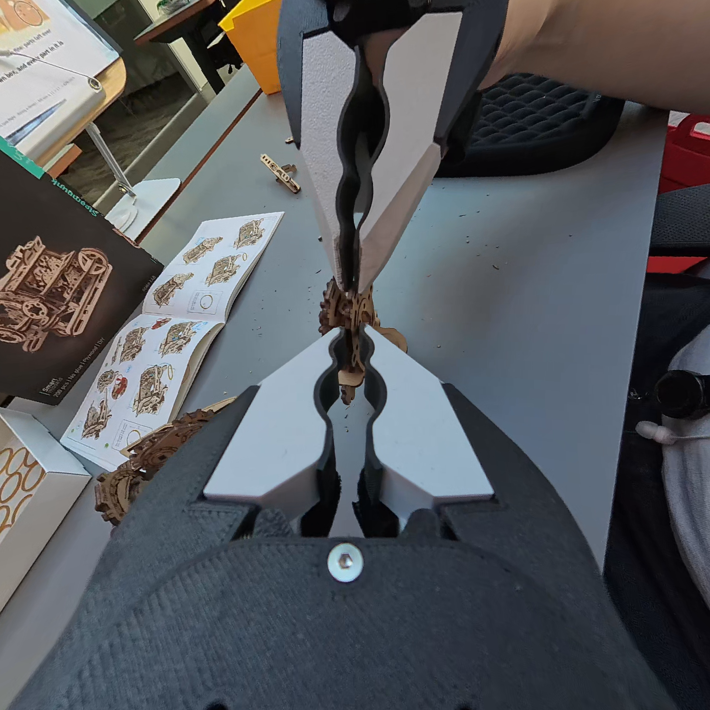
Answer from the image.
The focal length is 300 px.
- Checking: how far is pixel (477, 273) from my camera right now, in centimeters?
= 21.6
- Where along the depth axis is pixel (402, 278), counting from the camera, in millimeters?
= 239
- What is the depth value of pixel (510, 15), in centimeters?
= 13.4
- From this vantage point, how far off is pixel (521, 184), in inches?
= 9.4
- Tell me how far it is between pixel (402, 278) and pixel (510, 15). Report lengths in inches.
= 5.6
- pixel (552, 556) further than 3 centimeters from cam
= Yes.
